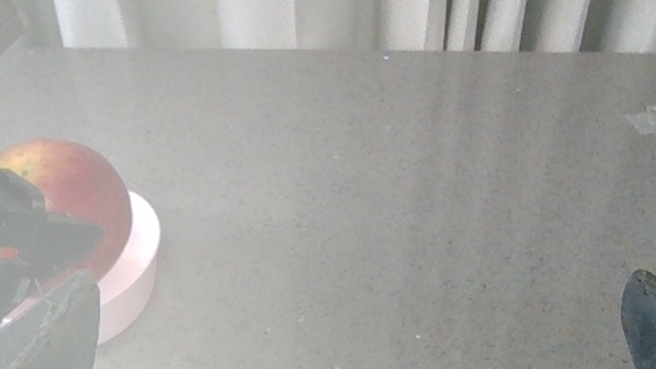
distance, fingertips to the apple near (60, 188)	0.24 m
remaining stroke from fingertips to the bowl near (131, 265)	0.22 m
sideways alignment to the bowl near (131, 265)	left 0.12 m
